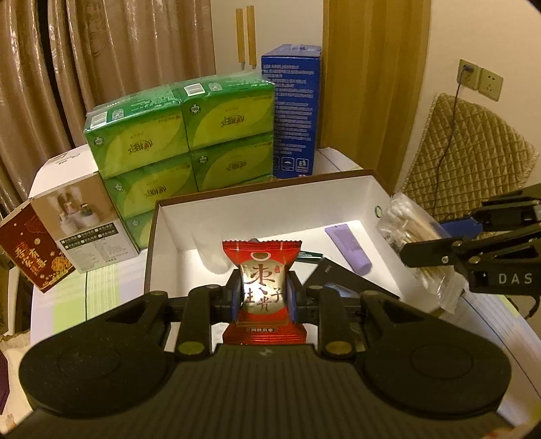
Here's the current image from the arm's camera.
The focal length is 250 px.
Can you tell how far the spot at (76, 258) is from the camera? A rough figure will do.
about 34 cm

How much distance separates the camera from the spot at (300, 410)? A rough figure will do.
about 4 cm

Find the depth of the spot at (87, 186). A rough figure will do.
about 28 cm

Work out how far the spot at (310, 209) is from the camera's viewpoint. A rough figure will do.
about 40 cm

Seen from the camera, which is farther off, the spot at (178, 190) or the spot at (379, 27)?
the spot at (379, 27)

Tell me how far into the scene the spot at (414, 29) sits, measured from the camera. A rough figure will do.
about 52 cm

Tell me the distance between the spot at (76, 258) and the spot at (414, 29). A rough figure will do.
about 105 cm

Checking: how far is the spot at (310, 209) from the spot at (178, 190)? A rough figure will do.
about 21 cm

